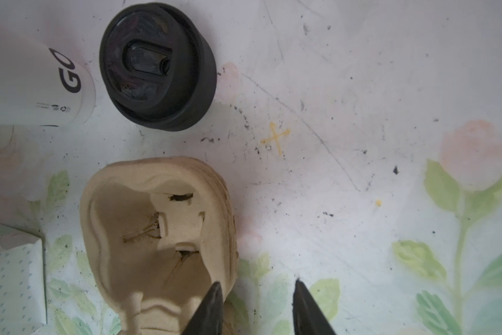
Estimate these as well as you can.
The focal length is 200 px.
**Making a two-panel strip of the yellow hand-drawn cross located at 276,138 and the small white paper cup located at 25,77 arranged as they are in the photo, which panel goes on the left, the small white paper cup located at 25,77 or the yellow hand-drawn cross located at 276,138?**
The small white paper cup

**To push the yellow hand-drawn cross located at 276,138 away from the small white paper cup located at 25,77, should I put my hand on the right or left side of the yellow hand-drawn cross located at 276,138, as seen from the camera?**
Left

